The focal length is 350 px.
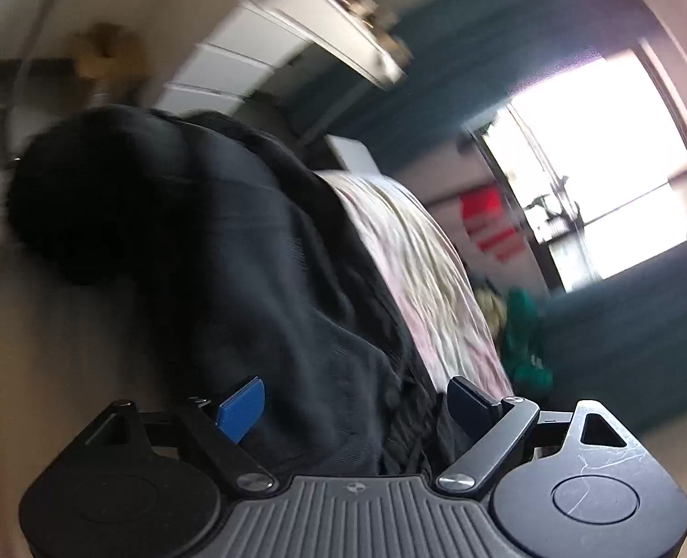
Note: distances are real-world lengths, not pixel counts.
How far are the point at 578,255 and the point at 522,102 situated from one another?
98.3cm

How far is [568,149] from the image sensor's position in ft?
5.286

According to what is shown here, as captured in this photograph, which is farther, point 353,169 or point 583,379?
point 583,379

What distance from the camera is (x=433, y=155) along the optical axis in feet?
5.936

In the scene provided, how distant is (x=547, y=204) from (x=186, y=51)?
1.411 meters

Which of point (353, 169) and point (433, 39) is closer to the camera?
point (353, 169)

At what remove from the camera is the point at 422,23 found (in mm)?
1533

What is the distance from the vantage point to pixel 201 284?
0.173m

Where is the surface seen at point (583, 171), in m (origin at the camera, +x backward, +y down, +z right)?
(-1.609, -0.667, 1.405)

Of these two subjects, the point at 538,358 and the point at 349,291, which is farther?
the point at 538,358

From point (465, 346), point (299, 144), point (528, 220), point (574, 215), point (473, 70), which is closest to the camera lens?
point (465, 346)

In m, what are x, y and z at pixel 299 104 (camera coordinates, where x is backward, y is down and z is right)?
(-1.887, -1.060, -0.272)

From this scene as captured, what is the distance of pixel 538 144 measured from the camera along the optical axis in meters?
1.679

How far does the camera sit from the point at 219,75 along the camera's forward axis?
93.4cm

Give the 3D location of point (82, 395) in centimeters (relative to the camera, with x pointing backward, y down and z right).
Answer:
(-14.8, 6.3, -15.1)

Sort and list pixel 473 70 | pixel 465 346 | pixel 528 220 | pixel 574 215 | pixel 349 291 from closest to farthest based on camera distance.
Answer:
pixel 349 291
pixel 465 346
pixel 574 215
pixel 528 220
pixel 473 70

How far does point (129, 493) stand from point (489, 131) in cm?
215.3

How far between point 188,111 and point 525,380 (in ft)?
5.979

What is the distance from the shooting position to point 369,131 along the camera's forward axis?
5.991ft

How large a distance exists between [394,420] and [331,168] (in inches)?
44.06

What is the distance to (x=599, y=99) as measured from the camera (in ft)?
4.661

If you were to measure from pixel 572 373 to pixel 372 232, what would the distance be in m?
1.844

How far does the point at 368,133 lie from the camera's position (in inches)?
72.04
